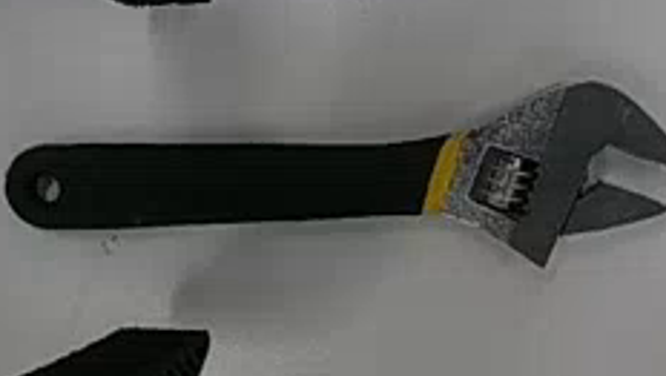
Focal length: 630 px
How far is pixel [592, 127] from where the picture was taken in mm? Roughly is fine.
Answer: Approximately 152 mm.
Now find how far pixel [592, 127] is from pixel [216, 96]. (Unit: mm) Roughly is fine.
Answer: Approximately 108 mm.
Find the distance between pixel [328, 213] and the camera. (Unit: mm) Roughly is fine.
Answer: Approximately 177 mm.
how far pixel [133, 53] from pixel [328, 213]
(Unit: mm) Roughly is fine.
Answer: Approximately 78 mm.
Need depth of pixel [429, 104] from the camera. (Unit: mm) Roughly is fine.
Answer: Approximately 175 mm.
Would you say pixel [391, 360] sits under 89 mm away from the camera? Yes or no?
Answer: No.
Say the depth of pixel [216, 96]. (Unit: mm) Roughly is fine.
Answer: Approximately 191 mm.
